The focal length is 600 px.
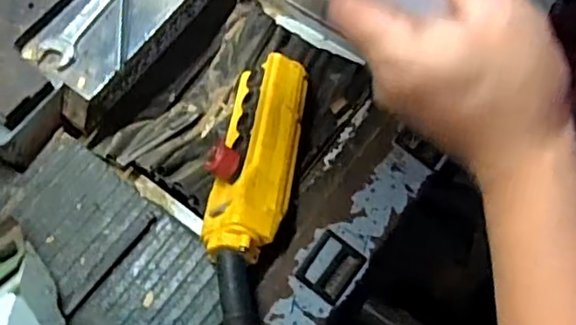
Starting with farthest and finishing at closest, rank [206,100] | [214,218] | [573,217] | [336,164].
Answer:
1. [206,100]
2. [336,164]
3. [214,218]
4. [573,217]

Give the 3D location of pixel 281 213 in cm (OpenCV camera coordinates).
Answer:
(-0.7, 4.7, 54.7)

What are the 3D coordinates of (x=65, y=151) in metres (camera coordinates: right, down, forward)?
(-0.228, -0.011, 0.603)

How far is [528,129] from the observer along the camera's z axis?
0.932 ft

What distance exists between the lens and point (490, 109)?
11.20 inches

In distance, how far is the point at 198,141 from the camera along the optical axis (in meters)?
0.68

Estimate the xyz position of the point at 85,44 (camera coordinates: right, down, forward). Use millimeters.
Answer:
(-204, -118, 593)

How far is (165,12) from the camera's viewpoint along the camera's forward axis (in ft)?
2.02

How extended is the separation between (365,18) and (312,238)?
1.026 feet

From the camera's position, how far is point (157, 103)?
67.1 cm

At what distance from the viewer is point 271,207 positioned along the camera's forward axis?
542 mm

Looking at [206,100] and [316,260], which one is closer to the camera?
[316,260]

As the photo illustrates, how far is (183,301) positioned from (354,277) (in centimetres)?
16.1

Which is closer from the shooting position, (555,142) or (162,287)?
(555,142)

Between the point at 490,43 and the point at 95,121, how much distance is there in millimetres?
438

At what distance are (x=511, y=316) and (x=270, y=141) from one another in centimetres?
32.5

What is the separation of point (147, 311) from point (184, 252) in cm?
6.4

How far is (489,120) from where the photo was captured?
28.7 centimetres

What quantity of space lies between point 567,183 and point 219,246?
12.37 inches

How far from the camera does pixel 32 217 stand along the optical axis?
580 mm

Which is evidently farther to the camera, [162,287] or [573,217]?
[162,287]

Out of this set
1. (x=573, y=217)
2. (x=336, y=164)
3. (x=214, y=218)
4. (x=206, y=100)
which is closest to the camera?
(x=573, y=217)

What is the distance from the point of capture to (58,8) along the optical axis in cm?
60.1
